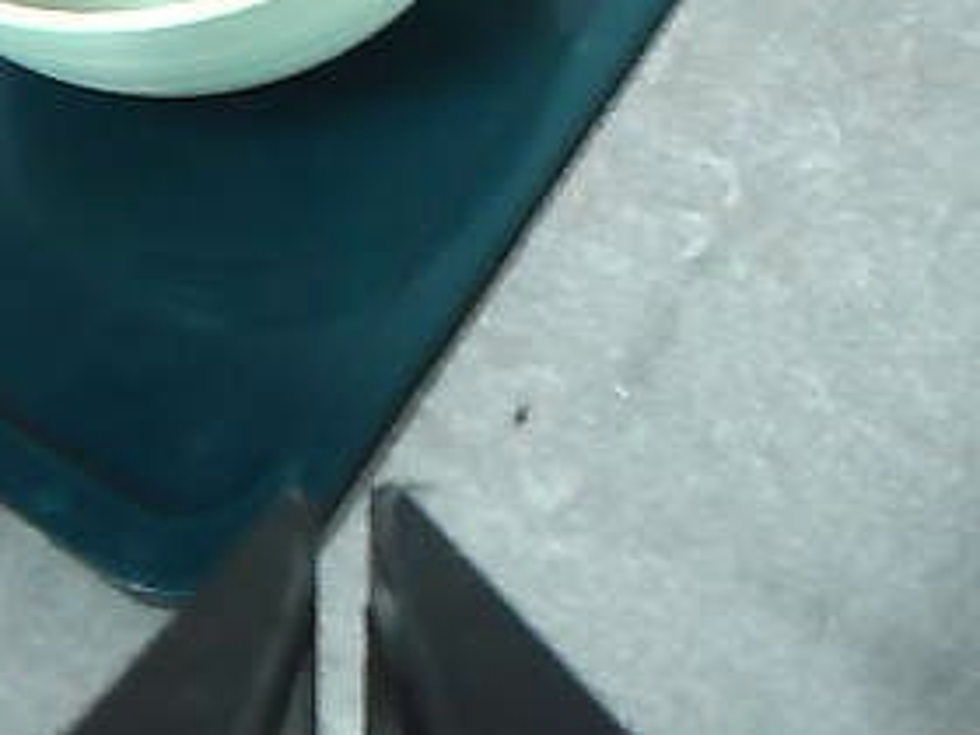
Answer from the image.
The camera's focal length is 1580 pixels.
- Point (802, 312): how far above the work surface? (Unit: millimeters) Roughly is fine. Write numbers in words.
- Zero millimetres.
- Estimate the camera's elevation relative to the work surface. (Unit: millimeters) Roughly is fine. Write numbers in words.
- Two hundred fifty-eight millimetres.
